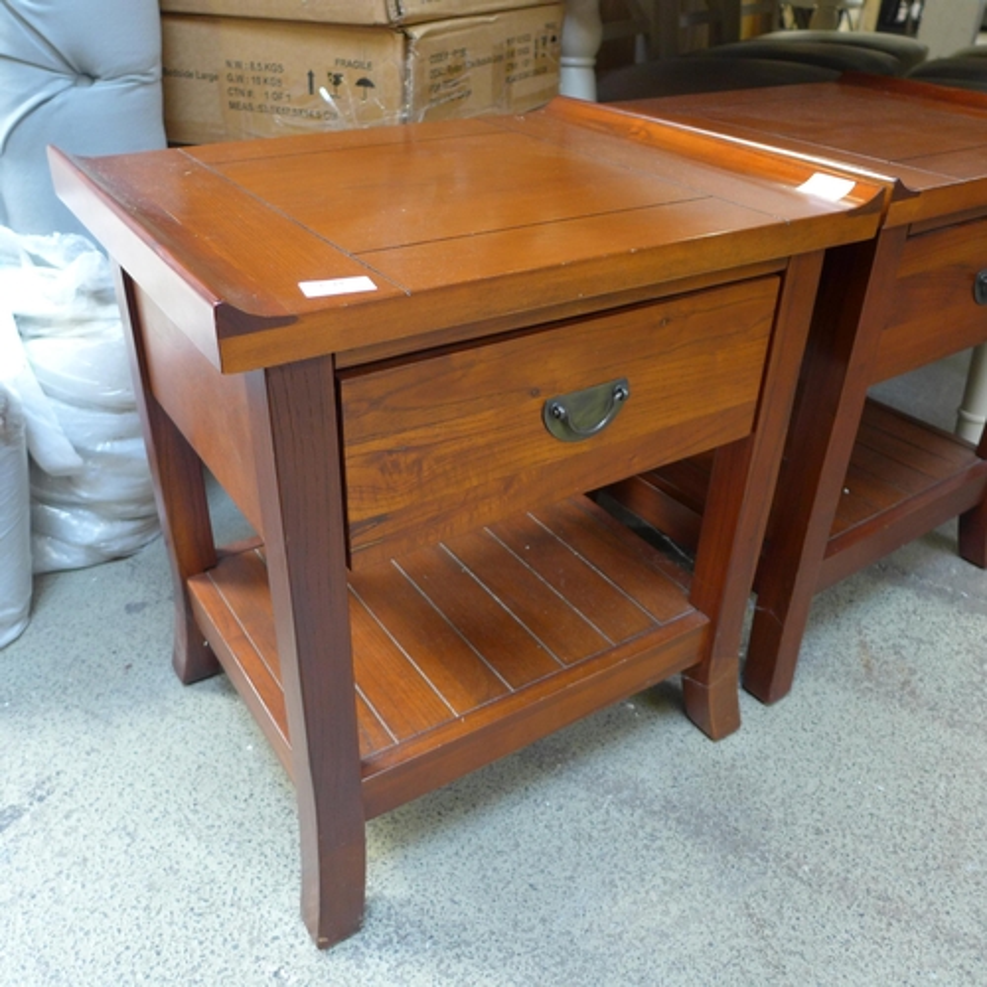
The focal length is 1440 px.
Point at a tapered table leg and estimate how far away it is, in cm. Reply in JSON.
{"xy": [312, 634], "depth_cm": 115.1}
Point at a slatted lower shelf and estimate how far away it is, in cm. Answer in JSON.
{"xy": [474, 640], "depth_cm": 145.4}
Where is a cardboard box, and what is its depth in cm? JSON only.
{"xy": [352, 72], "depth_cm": 171.1}
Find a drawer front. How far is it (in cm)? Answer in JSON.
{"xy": [502, 431], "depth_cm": 115.0}
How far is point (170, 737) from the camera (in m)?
1.562
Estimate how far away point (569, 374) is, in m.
1.166
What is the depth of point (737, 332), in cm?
126.2
